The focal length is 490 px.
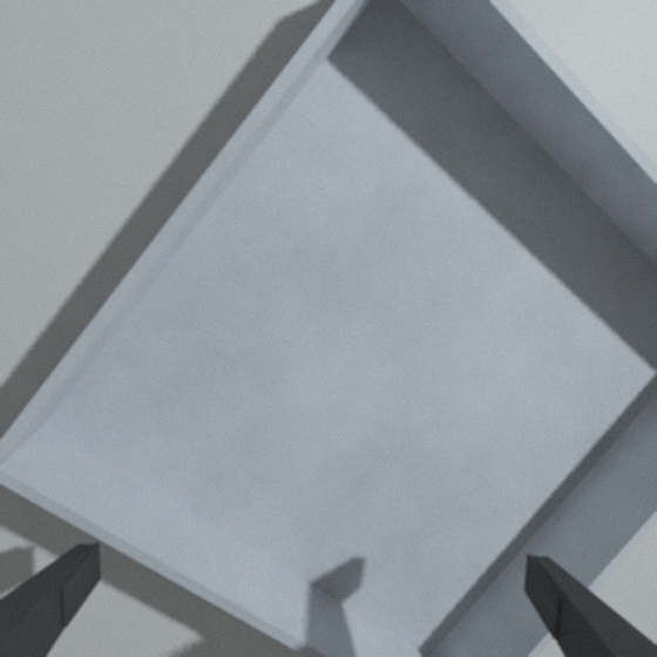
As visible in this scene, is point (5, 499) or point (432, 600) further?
point (432, 600)

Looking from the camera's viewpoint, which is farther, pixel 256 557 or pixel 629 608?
pixel 629 608

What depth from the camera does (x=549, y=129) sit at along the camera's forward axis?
13.7 cm

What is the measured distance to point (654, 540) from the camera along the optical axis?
18.7 centimetres

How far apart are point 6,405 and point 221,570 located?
0.078m

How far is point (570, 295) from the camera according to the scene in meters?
0.158

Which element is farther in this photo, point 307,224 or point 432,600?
point 432,600

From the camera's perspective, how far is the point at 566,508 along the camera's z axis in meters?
0.171

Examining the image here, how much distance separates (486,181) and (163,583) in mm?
164

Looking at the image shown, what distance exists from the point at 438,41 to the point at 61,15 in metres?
0.100

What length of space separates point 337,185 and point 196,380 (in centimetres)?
7.1

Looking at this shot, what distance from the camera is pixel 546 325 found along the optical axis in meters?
0.159

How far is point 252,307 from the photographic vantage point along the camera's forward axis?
0.473 ft

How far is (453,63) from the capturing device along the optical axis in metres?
0.139

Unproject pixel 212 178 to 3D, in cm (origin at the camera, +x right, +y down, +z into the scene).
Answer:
(-2.6, -3.3, 10.9)

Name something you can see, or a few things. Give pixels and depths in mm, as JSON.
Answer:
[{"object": "tray", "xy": [379, 350], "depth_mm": 152}]

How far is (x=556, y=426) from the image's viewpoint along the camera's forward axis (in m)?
0.167

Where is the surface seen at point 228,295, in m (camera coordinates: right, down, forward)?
(-0.029, -0.010, 0.142)
